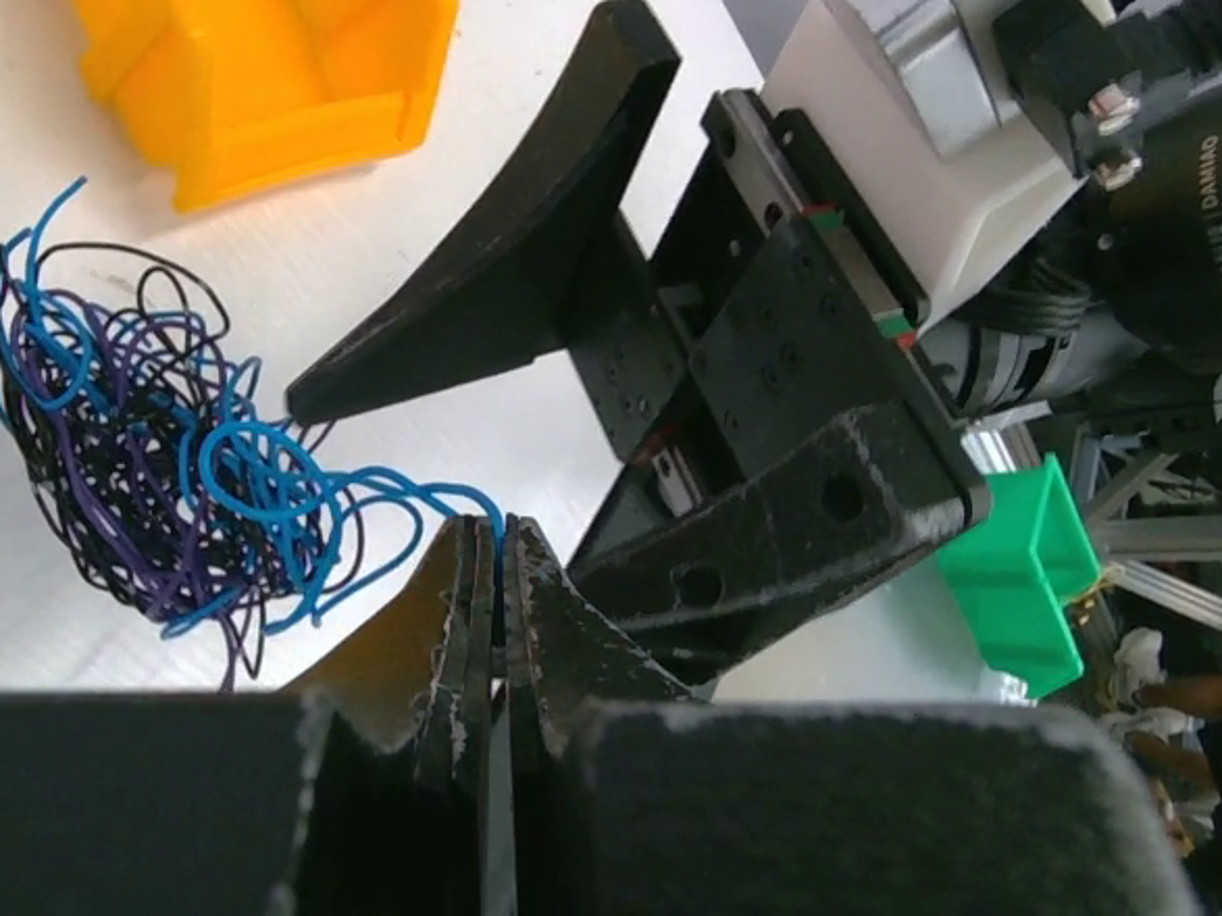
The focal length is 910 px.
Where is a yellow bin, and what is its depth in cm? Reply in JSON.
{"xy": [240, 44], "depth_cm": 35.9}
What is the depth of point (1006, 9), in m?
0.115
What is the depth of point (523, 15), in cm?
48.0
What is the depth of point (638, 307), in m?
0.210
